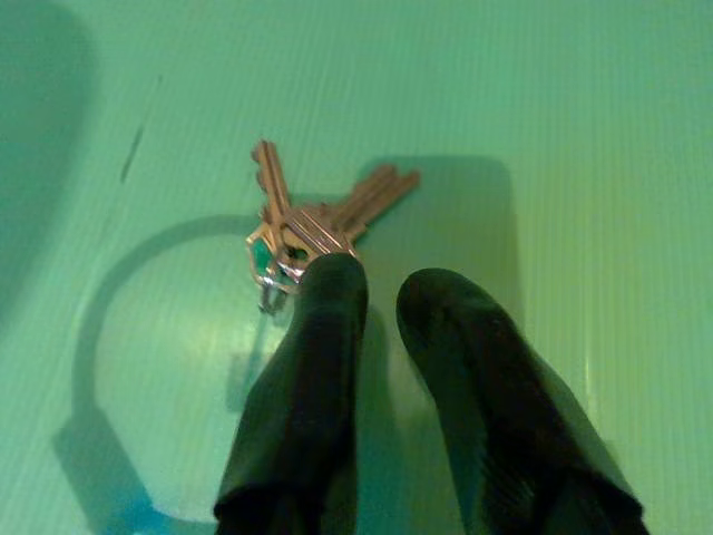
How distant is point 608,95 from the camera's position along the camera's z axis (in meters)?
0.140

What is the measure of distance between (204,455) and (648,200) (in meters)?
0.136

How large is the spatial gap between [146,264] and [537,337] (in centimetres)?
10.5

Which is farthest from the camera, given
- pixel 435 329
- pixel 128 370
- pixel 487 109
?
pixel 487 109

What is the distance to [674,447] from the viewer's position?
4.12 inches

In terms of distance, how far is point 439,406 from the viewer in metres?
0.094

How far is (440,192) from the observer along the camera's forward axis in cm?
12.9

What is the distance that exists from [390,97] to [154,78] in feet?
0.253

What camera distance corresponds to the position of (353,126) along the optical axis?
137 millimetres

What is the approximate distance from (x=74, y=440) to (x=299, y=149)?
0.315 feet

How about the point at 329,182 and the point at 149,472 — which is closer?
the point at 149,472

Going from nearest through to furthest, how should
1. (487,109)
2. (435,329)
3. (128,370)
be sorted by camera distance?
(435,329) < (128,370) < (487,109)

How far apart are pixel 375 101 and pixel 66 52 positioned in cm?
10.6

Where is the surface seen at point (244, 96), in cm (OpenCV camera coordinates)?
(-3.6, -5.3, 14.2)

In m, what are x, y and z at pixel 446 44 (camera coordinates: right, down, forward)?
(0.029, -0.072, 0.147)

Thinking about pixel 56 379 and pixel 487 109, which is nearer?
pixel 56 379

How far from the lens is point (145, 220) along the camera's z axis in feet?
0.417

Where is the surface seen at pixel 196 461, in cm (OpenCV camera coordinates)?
(-3.8, 4.7, 10.5)

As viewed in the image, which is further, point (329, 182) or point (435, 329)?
point (329, 182)

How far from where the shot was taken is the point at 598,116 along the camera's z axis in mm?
137

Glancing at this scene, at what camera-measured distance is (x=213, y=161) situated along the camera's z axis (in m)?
0.133

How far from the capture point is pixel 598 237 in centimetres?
12.3

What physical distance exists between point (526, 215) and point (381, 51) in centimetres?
7.2
